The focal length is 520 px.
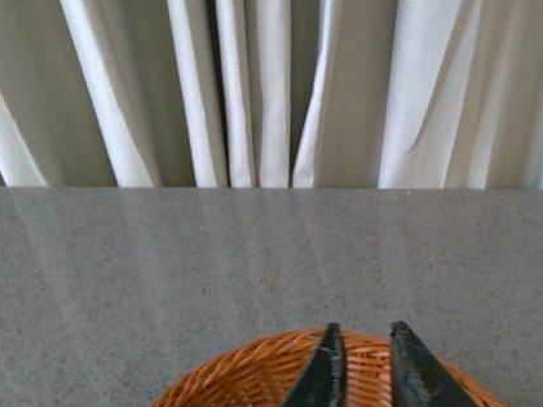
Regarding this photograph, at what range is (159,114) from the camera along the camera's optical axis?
0.58 meters

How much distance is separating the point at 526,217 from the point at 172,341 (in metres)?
0.36

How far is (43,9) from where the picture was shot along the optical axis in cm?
53.7

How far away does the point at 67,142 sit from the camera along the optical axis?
620mm

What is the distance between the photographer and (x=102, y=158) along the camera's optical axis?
627 millimetres

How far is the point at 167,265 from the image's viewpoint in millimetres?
485

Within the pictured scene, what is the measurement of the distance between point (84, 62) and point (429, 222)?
377 millimetres

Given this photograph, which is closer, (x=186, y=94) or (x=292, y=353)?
(x=292, y=353)

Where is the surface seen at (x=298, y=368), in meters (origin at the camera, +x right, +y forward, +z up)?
(0.016, 0.313, -0.102)

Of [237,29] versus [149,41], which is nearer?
[237,29]

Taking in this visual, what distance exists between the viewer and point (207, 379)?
296 millimetres

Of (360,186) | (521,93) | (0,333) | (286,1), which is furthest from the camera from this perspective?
(360,186)

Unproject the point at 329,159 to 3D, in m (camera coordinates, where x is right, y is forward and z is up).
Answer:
(0.064, 0.570, 0.048)

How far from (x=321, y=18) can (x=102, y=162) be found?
315mm

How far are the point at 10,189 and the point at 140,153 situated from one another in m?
0.16

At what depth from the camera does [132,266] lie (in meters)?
0.49

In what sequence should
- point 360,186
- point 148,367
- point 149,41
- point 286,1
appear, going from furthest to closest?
point 360,186 > point 149,41 > point 286,1 > point 148,367

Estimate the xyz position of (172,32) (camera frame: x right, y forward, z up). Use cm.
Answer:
(-9.1, 49.6, 15.9)

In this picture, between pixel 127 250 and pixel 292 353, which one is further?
pixel 127 250

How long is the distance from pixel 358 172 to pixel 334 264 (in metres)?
0.15

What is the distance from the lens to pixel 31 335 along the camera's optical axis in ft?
1.40

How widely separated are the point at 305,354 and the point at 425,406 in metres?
0.25

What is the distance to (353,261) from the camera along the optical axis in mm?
469
